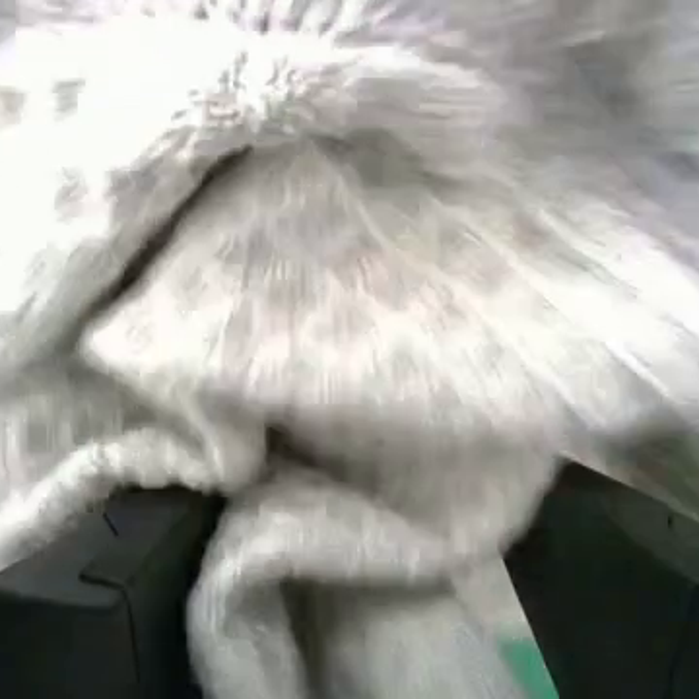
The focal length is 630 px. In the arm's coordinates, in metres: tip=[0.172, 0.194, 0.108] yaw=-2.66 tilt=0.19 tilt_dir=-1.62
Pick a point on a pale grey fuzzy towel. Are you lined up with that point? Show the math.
Pale grey fuzzy towel: pixel (334, 350)
Spot straight below the gripper: (359, 464)
Error right in the image ≈ -0.009 m
Error up in the image ≈ 0.025 m
Image right, in the arm's axes = (cos(yaw), sin(yaw)) = (cos(-2.66), sin(-2.66)) = (-0.886, -0.463)
Image up, in the arm's axes = (-sin(yaw), cos(yaw)) = (0.463, -0.886)
Move = error right × image right + error up × image up = -0.009 × (-0.886, -0.463) + 0.025 × (0.463, -0.886) = (0.020, -0.018) m
Goal = tip + move = (0.172, 0.194) + (0.020, -0.018) = (0.192, 0.176) m
Length of the move = √(0.020² + (-0.018)²) = 0.027 m
Lined up (within 0.02 m)? 0.027 ≥ 0.02, so no
